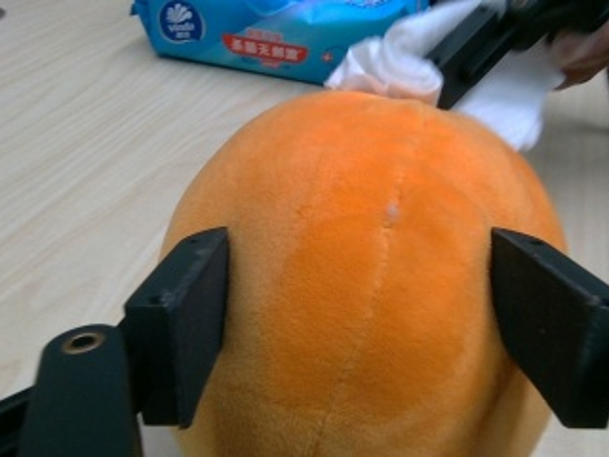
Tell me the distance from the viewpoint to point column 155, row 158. 23.8 cm
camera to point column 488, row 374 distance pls 7.8 cm
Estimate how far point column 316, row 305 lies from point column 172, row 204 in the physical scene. 15.1 cm
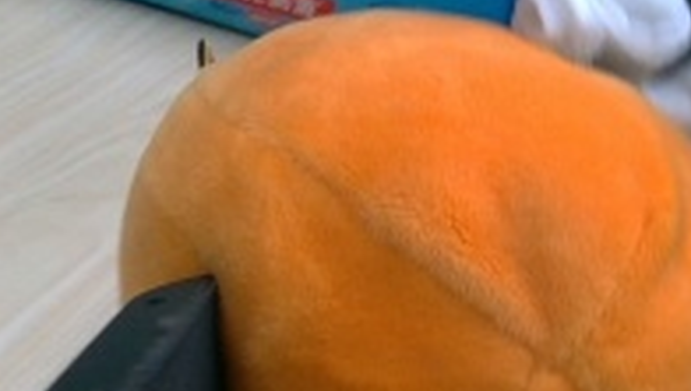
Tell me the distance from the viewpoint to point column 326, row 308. 8.2 cm
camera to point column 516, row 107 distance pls 8.5 cm
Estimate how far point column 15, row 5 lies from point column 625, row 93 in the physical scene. 27.3 cm
